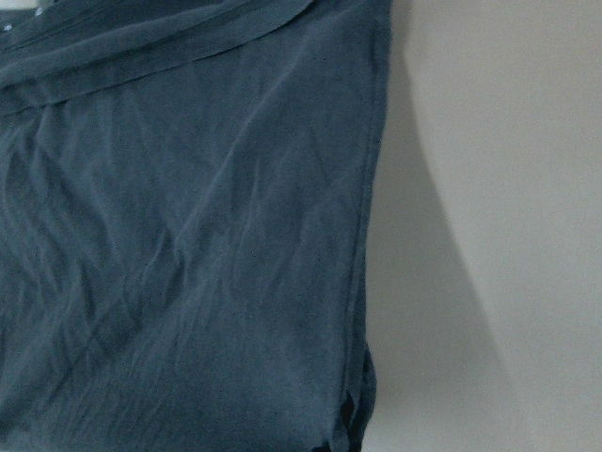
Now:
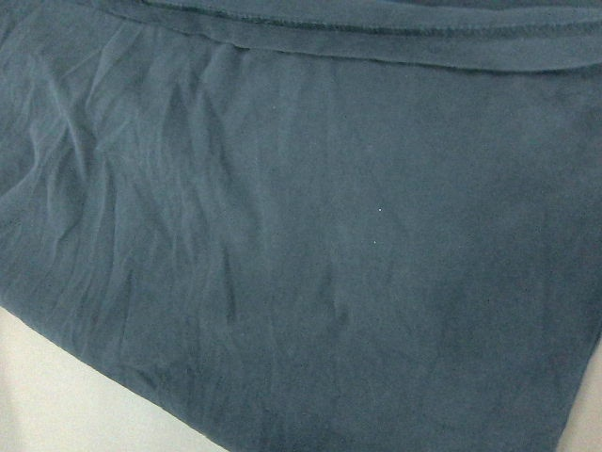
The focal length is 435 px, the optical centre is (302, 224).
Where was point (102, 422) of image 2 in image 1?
out of view
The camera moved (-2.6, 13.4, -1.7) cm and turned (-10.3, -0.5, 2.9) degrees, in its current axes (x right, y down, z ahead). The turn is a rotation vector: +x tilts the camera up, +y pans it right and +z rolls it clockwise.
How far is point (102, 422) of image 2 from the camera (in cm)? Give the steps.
In image 1: out of view, so can't triangulate
Estimated depth ≈ 30.9 cm
